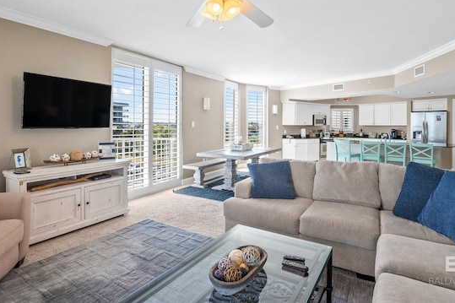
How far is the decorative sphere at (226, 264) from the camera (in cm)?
137.6
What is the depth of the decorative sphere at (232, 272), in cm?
132.7
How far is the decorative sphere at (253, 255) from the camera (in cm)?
145.8
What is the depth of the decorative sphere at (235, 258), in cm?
142.4
